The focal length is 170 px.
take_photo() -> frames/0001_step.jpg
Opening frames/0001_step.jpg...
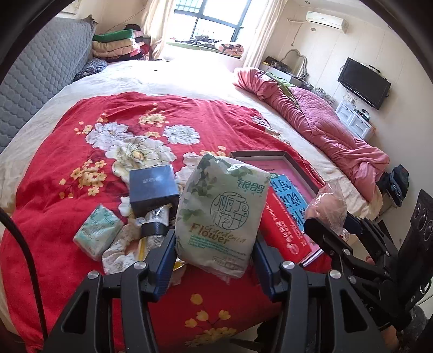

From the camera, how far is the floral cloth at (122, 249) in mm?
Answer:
192 millimetres
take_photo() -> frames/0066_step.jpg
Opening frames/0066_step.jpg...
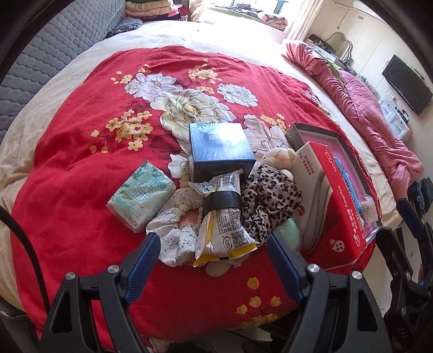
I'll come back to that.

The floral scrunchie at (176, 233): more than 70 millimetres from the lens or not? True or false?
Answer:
true
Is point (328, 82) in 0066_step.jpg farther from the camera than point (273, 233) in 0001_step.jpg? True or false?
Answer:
true
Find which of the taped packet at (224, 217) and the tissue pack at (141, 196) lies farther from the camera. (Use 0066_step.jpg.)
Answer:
the tissue pack
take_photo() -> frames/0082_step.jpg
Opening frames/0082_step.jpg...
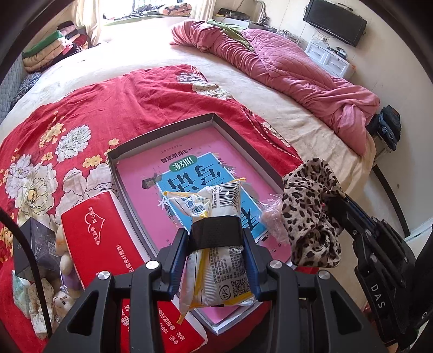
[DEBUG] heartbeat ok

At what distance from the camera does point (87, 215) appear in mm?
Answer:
126 millimetres
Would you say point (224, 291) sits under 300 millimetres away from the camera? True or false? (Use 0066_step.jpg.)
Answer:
true
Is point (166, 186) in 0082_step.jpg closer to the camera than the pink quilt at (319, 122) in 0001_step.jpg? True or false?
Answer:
true
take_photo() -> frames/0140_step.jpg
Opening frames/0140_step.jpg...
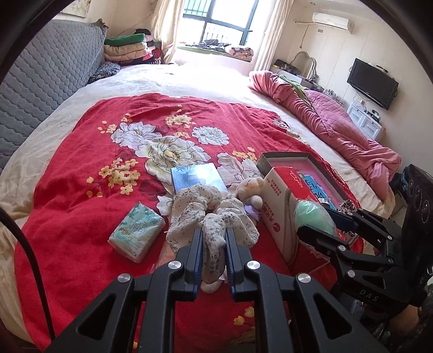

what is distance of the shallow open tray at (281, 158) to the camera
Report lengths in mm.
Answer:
440 millimetres
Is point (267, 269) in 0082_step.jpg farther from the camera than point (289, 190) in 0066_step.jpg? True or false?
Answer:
false
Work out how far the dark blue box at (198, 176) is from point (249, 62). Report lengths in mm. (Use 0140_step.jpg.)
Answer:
3269 millimetres
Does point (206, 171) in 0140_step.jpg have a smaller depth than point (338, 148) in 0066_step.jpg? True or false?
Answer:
true
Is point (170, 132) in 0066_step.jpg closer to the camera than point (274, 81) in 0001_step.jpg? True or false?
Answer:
true
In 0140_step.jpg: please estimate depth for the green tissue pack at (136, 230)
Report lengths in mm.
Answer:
206 millimetres
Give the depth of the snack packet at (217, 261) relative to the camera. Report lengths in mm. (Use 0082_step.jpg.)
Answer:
92 millimetres
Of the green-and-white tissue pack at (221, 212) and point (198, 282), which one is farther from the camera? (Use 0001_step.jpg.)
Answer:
point (198, 282)
